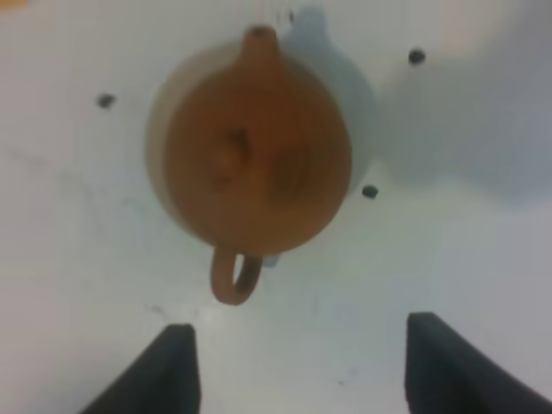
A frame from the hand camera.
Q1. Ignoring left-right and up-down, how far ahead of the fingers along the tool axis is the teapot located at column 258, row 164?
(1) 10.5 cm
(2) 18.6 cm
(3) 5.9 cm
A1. 1

